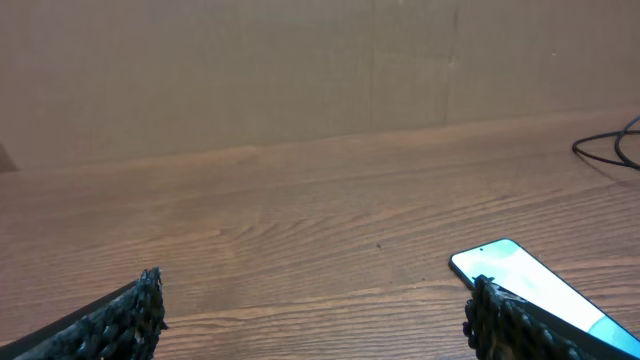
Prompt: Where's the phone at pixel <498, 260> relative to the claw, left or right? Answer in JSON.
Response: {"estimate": "right"}

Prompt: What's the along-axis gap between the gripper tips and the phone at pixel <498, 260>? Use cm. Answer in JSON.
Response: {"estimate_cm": 17.4}

